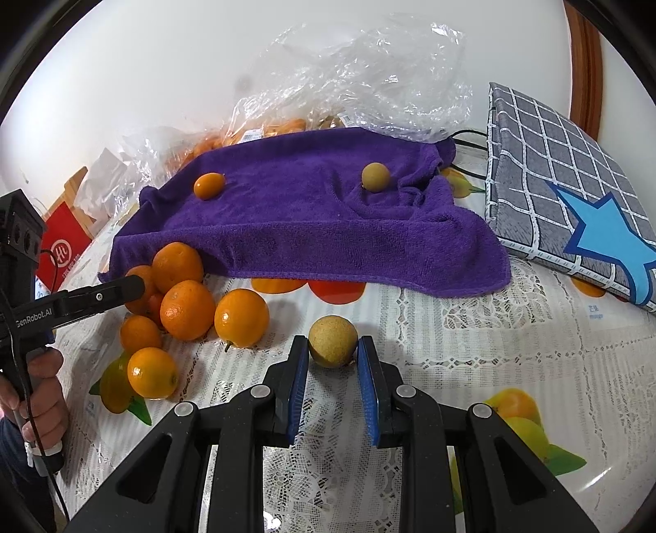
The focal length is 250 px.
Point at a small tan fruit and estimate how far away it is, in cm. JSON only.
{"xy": [332, 342], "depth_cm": 11.5}
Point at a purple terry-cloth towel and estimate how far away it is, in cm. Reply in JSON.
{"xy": [312, 230], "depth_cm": 14.7}
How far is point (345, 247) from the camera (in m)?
0.15
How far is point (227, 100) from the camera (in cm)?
40.8
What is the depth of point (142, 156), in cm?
31.9
